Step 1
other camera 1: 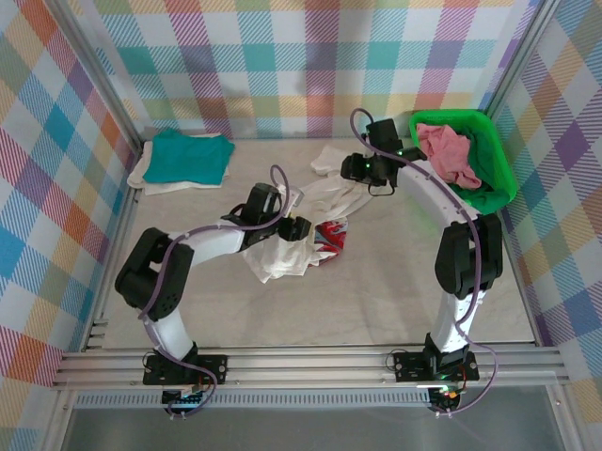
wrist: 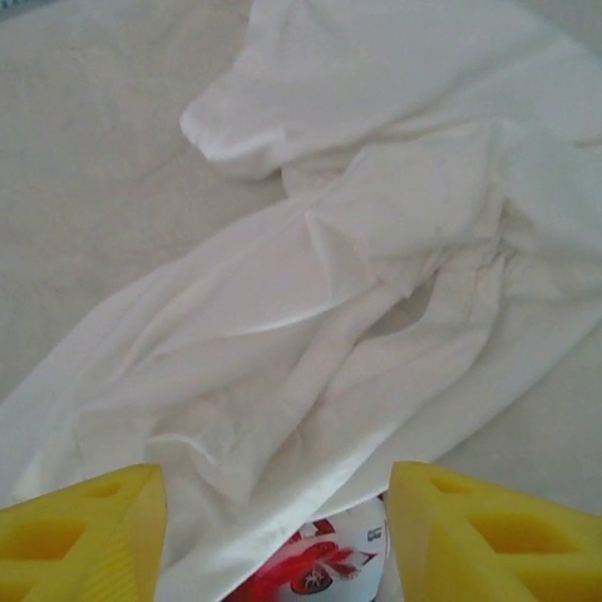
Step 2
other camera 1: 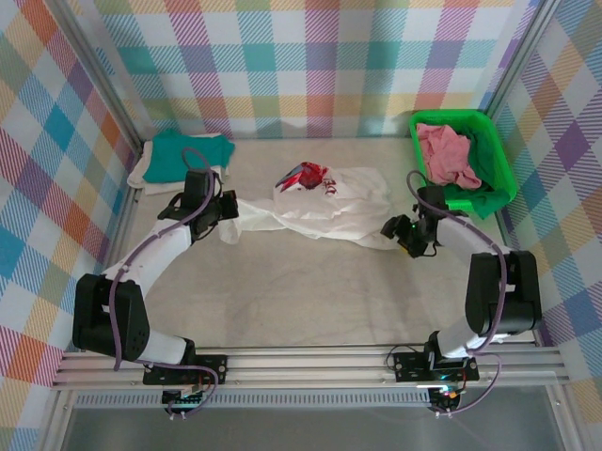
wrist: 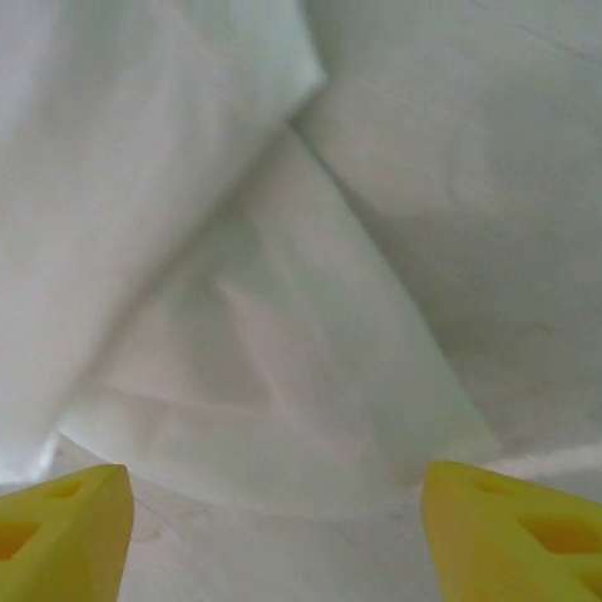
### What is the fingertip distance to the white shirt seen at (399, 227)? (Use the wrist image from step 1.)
My estimate: 186mm.

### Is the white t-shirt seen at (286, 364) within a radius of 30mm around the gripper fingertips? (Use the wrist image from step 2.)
No

